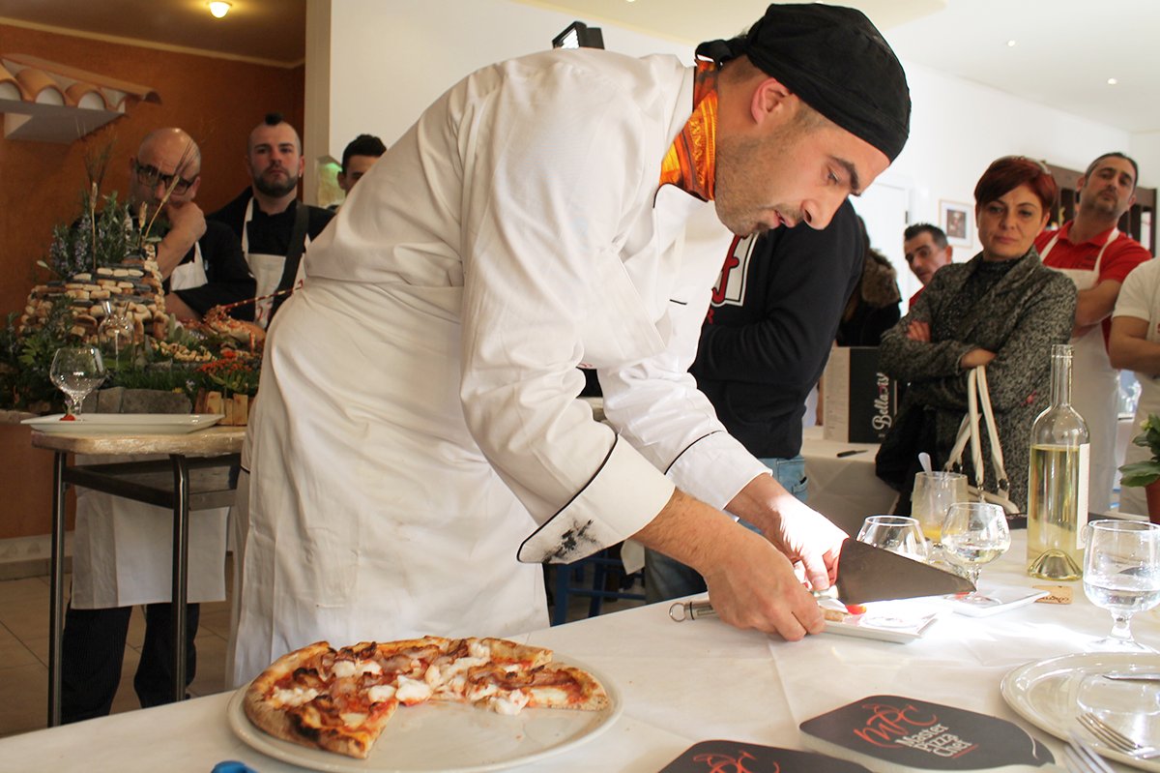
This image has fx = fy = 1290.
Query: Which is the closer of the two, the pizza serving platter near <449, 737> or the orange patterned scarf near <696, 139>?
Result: pizza serving platter
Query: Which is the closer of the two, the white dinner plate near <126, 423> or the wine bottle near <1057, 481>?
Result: wine bottle
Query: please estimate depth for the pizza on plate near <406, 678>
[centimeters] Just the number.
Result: 114
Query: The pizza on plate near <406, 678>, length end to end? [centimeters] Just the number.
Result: 31
